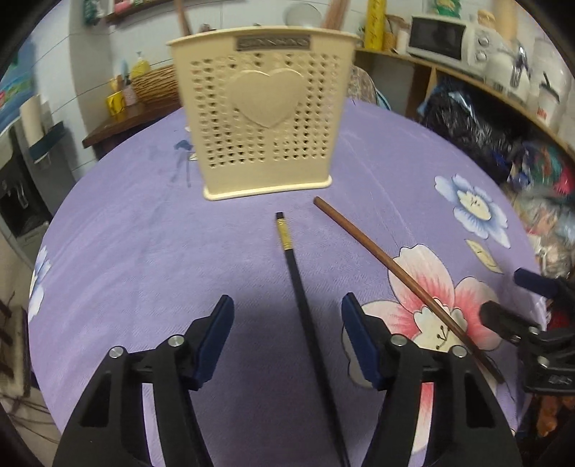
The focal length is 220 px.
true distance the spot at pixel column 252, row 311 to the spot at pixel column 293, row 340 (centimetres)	3
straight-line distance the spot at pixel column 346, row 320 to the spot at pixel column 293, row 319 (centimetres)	4
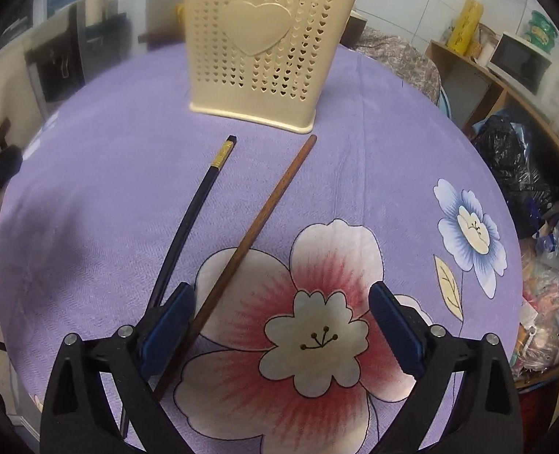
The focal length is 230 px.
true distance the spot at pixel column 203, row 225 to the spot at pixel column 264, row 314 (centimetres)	7
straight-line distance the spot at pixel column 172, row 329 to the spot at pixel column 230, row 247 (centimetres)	6
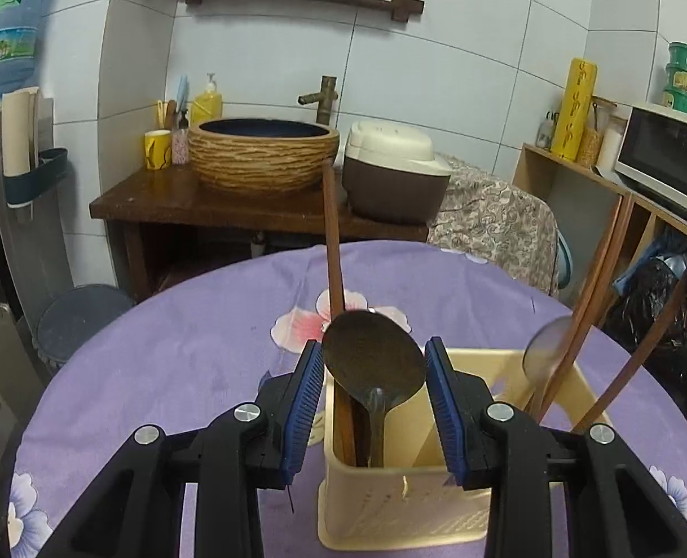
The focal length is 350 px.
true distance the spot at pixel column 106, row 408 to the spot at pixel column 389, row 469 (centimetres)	28
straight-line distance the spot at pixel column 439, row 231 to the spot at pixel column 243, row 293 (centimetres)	49
